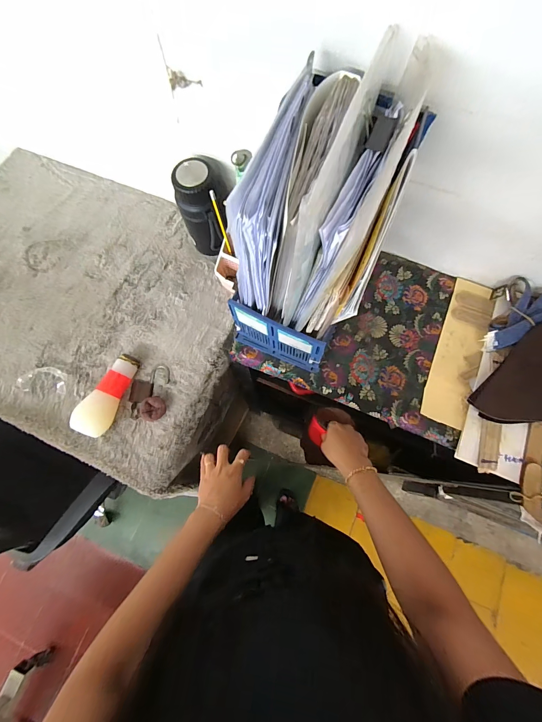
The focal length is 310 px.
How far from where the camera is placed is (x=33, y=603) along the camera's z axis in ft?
3.89

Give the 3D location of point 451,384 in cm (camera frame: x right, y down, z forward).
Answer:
(33.0, 4.4, 57.3)

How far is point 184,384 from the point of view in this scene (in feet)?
2.20

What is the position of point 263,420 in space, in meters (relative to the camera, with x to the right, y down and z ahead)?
(-0.033, 0.258, 1.361)

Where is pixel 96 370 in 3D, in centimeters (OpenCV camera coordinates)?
(-38.0, 2.2, 68.5)

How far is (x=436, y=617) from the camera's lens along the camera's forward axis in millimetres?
323

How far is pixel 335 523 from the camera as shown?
120.2cm

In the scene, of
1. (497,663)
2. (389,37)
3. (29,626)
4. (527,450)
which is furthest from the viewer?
(29,626)

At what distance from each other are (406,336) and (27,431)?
31.19 inches

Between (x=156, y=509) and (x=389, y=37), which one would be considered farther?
(x=156, y=509)

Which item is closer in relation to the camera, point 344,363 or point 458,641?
point 458,641

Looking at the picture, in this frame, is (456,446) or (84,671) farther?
(456,446)

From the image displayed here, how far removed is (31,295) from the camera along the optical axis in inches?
28.94

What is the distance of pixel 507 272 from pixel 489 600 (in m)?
1.26

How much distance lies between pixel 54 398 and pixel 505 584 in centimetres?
162.4

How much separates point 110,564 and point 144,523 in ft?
0.58

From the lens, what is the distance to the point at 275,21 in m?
0.48

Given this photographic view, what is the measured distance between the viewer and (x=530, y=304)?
1.888ft

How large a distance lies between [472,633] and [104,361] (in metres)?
0.73

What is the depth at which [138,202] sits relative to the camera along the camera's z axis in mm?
807

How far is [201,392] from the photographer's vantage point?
2.168 feet

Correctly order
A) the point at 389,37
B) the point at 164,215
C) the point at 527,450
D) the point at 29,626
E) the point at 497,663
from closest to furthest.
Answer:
1. the point at 497,663
2. the point at 389,37
3. the point at 527,450
4. the point at 164,215
5. the point at 29,626

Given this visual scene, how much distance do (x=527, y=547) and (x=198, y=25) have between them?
1.76 metres
